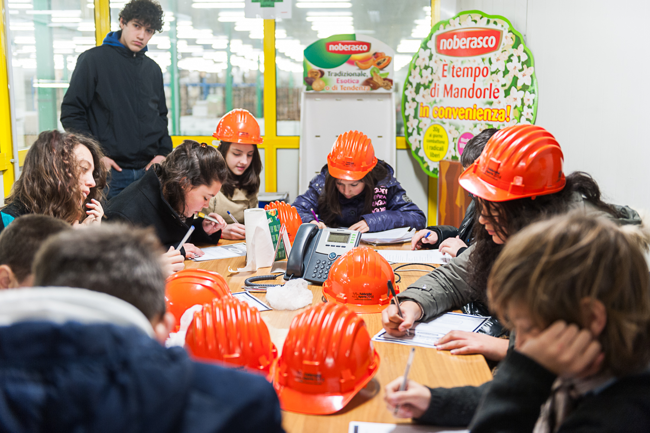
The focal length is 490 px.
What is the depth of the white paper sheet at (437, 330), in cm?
154.4
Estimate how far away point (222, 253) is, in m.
2.479
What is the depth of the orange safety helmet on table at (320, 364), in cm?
112.2
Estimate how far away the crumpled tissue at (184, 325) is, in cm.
129.5
